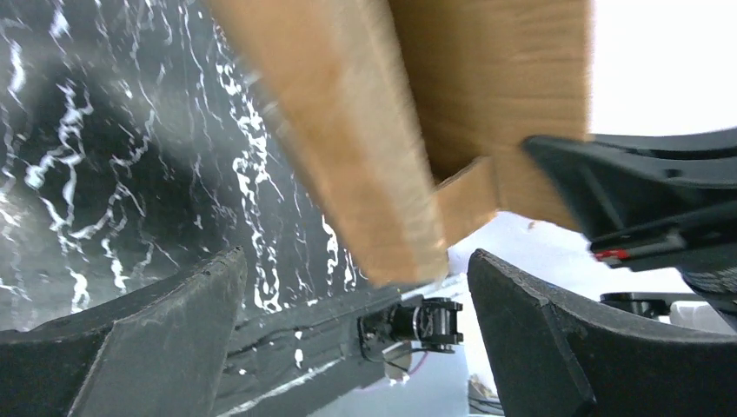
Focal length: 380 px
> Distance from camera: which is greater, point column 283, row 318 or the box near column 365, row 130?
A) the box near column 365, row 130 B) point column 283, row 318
B
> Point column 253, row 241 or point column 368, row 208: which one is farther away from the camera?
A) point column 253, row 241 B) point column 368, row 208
A
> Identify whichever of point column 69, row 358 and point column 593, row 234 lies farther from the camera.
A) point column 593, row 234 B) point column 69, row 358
A
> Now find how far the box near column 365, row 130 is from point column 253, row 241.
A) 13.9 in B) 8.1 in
A
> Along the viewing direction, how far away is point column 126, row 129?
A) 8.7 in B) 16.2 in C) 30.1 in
B
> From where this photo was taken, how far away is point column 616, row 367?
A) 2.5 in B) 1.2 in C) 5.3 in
A
